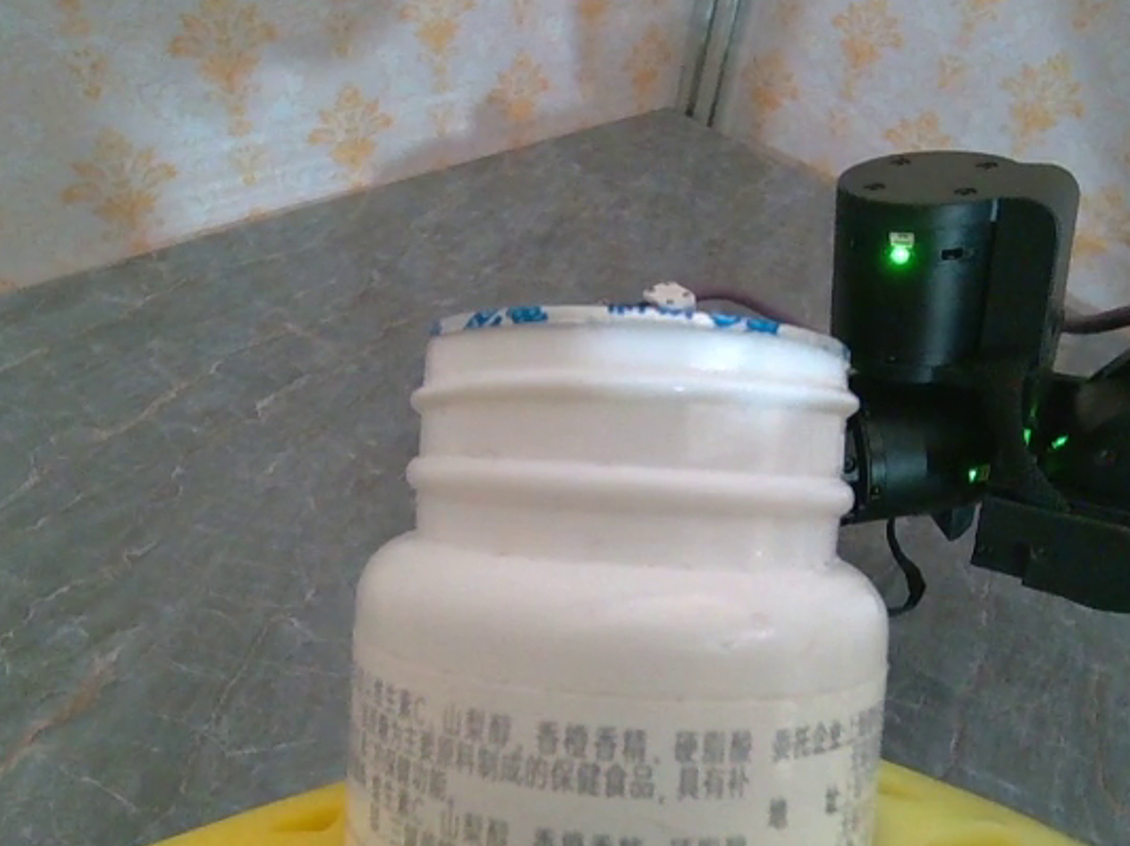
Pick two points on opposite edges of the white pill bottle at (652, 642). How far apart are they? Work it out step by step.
Physical size: about 4.3 cm
Endpoints: (354, 642), (887, 642)
Apparent size = 887 - 354 = 533 px
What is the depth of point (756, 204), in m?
0.61
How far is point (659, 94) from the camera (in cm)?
71.8
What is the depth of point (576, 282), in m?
0.50
